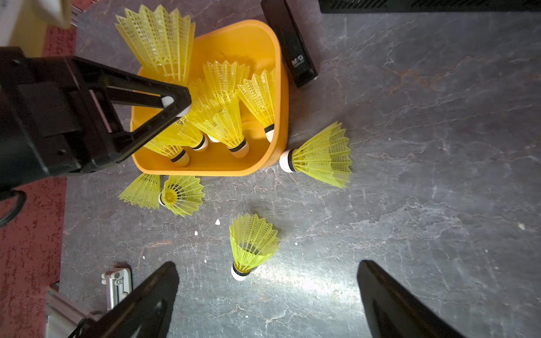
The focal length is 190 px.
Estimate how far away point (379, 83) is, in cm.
21.3
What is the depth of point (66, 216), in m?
0.499
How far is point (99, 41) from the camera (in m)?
0.474
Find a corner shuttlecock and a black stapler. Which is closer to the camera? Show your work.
Corner shuttlecock: pixel (319, 155), depth ≈ 18.7 cm
Black stapler: pixel (292, 49), depth ≈ 21.8 cm
Depths: 18.7 < 21.8
Closer: corner shuttlecock
